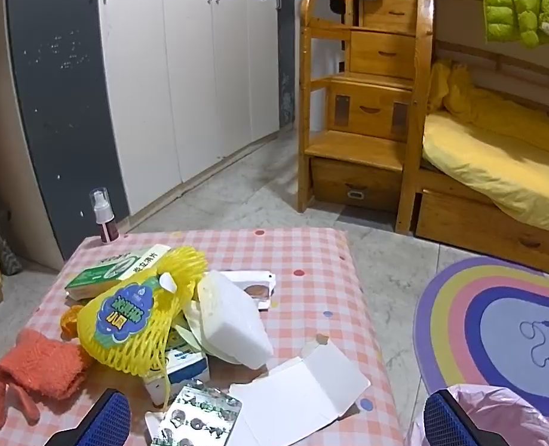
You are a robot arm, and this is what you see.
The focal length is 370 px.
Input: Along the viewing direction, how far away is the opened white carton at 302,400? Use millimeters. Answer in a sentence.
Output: From the lens, the opened white carton at 302,400 is about 314mm away.
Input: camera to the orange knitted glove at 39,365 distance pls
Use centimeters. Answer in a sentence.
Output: The estimated depth of the orange knitted glove at 39,365 from the camera is 31.8cm.
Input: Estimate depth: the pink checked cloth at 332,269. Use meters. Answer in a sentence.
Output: The pink checked cloth at 332,269 appears at a camera distance of 0.514m.
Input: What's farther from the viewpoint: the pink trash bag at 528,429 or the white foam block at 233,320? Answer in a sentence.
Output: Comparing the pink trash bag at 528,429 with the white foam block at 233,320, the object at greater depth is the pink trash bag.
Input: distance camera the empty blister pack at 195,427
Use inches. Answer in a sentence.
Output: Relative to the camera, the empty blister pack at 195,427 sits at a depth of 10.5in.
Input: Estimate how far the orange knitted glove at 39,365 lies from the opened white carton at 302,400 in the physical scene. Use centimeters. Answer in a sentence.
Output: A string stretched from the opened white carton at 302,400 to the orange knitted glove at 39,365 would measure 28.5cm.
